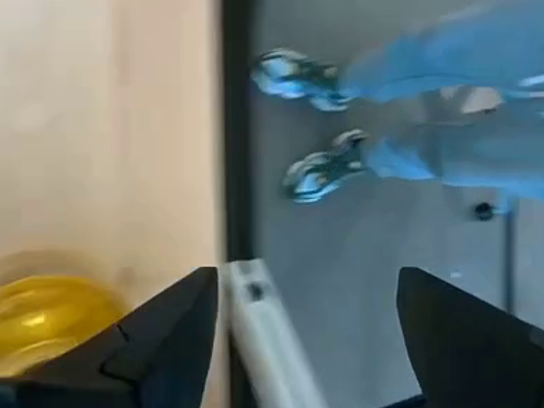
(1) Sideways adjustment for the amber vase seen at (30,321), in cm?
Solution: left by 11.2 cm
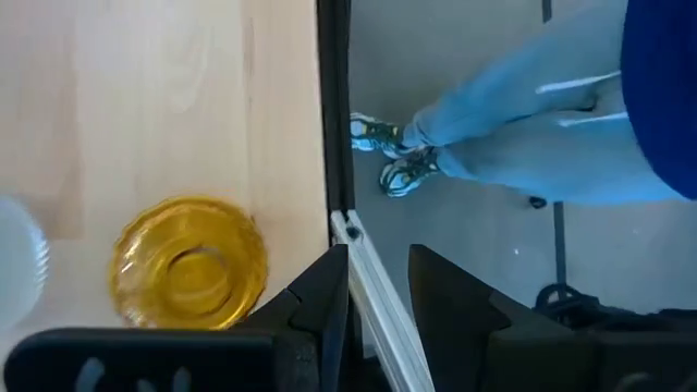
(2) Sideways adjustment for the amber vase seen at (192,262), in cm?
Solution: left by 7.1 cm
